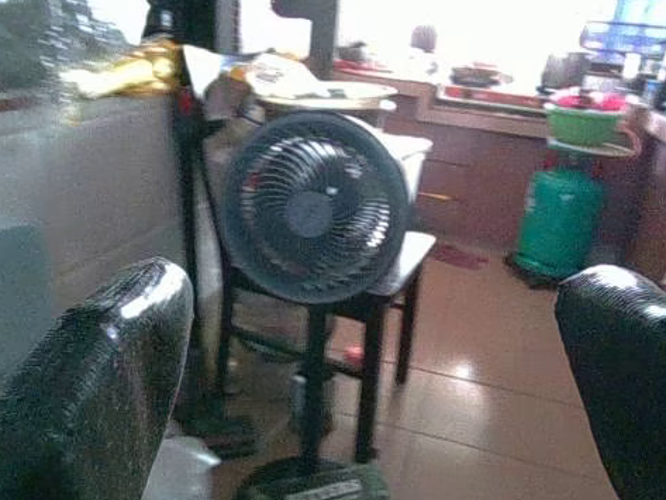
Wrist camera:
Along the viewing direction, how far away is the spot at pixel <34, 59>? 74.1 cm
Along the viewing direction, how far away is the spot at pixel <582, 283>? 9.3 cm
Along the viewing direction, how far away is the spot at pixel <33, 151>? 77.5 cm
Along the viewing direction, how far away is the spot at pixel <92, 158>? 88.0 cm
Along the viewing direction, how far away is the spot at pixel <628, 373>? 7.8 cm
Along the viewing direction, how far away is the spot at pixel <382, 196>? 69.4 cm
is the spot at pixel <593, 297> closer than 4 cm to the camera No
